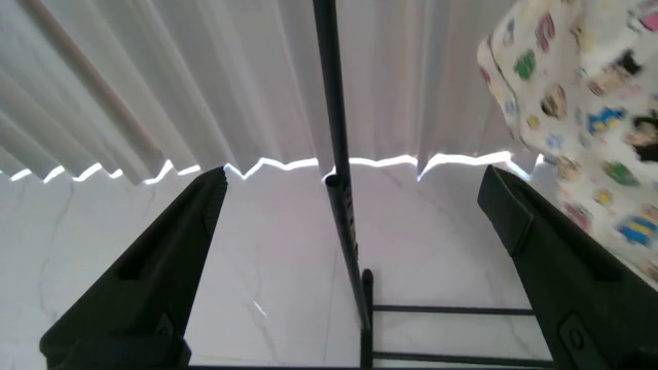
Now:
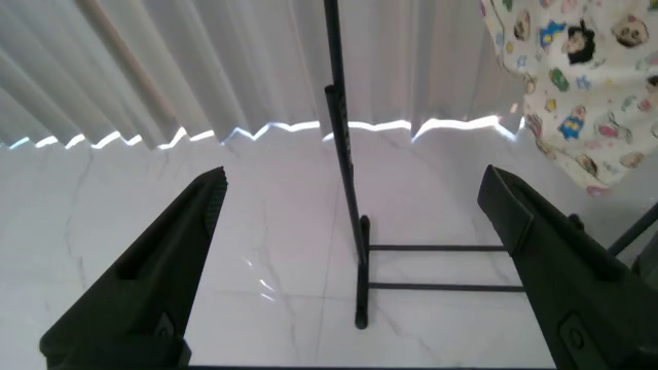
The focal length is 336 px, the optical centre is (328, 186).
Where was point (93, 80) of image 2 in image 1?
[69, 114]
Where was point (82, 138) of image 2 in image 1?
[62, 170]
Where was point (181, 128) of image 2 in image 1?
[168, 162]
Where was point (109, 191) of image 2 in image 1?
[88, 233]
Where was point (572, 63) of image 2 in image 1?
[640, 161]
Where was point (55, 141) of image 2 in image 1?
[30, 174]
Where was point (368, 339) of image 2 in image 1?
out of view
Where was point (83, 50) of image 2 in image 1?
[57, 84]
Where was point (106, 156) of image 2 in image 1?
[87, 190]
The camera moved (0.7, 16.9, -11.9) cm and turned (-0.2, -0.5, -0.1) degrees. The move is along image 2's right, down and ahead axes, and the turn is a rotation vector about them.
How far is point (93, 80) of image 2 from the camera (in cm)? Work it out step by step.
Same point in image 1: (69, 114)
Lens distortion: small
Without the rotation = (69, 114) rotated by (0.2, 0.5, 0.1) degrees = (74, 113)
Parallax in y = 113 − 80 = 33 px
Pixels from centre = 113 − 186 = -73 px
Depth = (focal length × move down − pixels from centre × move ahead) / parallax = (336 × 16.9 − (-73) × (-11.9)) / 33 = (5678.4 − 868.7) / 33 = 4809.7 / 33 = 145.7 cm
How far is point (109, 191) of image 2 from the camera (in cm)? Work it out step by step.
Same point in image 1: (88, 233)
Lens distortion: small
Without the rotation = (88, 233) rotated by (0.2, 0.5, 0.1) degrees = (92, 231)
Parallax in y = 231 − 191 = 40 px
Pixels from centre = 231 − 186 = 45 px
Depth = (focal length × move down − pixels from centre × move ahead) / parallax = (336 × 16.9 − 45 × (-11.9)) / 40 = (5678.4 − (-535.5)) / 40 = 6213.9 / 40 = 155.3 cm
